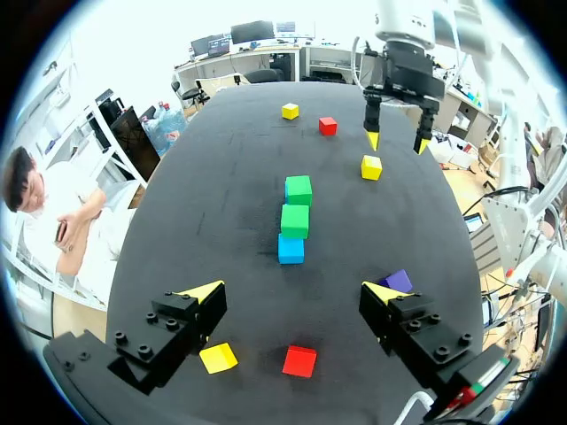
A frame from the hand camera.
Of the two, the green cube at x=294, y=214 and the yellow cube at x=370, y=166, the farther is the yellow cube.
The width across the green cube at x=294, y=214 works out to 3.0 cm.
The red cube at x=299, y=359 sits 15.2 cm from the camera.
